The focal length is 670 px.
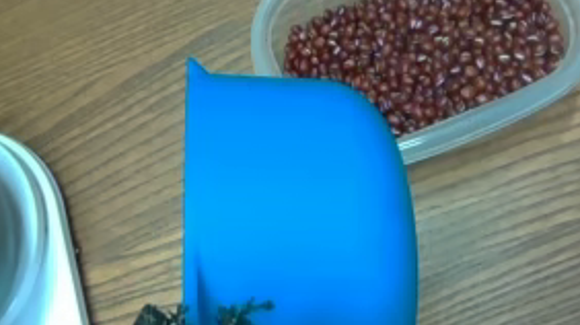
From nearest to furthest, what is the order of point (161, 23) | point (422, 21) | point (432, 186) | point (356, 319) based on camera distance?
point (356, 319) < point (422, 21) < point (432, 186) < point (161, 23)

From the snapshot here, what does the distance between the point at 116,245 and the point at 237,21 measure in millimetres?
165

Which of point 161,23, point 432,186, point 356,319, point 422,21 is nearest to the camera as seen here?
point 356,319

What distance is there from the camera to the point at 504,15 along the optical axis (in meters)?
0.353

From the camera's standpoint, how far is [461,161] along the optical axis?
394mm

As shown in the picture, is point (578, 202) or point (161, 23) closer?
point (578, 202)

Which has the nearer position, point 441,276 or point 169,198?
point 441,276

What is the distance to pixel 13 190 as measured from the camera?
15.19 inches

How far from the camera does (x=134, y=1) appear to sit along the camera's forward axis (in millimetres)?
451

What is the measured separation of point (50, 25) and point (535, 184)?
332 mm

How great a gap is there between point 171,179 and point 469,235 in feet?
0.582

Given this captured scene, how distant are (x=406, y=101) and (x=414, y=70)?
1.8 centimetres

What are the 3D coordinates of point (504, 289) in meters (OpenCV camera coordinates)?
(0.112, 0.066, 0.375)

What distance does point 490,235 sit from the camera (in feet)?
1.255

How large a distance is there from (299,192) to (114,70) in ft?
1.204

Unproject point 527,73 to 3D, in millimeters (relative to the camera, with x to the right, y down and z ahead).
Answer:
(116, -45, 342)

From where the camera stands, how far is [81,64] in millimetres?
446

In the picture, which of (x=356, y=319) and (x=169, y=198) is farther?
(x=169, y=198)

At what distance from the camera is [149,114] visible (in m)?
0.430

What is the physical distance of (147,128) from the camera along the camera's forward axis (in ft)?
1.404

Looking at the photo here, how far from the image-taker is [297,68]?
38.1 centimetres

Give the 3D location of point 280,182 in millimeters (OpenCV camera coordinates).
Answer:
(-2, 3, 101)

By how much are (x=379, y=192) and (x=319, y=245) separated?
1.3cm
